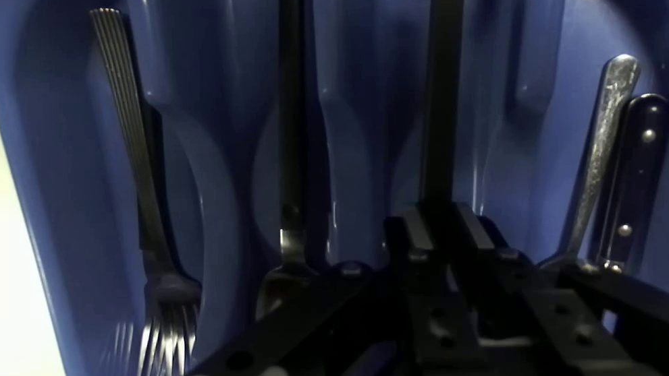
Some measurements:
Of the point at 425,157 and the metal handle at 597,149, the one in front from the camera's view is the point at 425,157.
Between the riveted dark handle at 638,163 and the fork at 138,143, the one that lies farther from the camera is the fork.
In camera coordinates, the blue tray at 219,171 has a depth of 223 millimeters.
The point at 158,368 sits 267 millimeters from the camera.
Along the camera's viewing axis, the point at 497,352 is 92 millimeters out.
